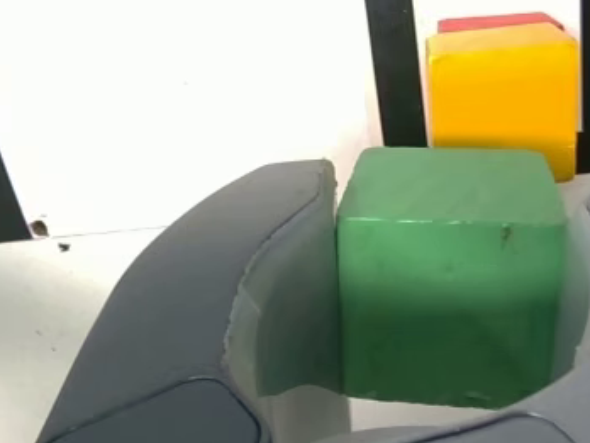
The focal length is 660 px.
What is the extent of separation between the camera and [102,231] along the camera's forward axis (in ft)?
1.014

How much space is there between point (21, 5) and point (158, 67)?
6.0 centimetres

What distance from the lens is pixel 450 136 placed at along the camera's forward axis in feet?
0.585

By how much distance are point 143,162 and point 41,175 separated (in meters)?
0.049

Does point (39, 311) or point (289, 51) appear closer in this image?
point (289, 51)

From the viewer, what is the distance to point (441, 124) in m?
0.178

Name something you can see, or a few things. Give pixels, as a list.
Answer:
- green cube (451, 275)

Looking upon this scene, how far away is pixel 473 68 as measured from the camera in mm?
171

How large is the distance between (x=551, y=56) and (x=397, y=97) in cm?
10.0

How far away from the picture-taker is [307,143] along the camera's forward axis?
0.910ft

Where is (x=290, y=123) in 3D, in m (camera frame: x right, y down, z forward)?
(-0.001, -0.040, 0.275)

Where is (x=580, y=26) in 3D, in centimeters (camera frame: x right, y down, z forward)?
(10.7, -7.3, 24.2)

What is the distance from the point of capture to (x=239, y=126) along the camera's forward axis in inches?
10.98

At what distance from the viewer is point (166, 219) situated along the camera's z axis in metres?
0.302

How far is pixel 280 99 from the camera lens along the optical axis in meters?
0.272

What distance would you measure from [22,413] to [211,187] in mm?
175
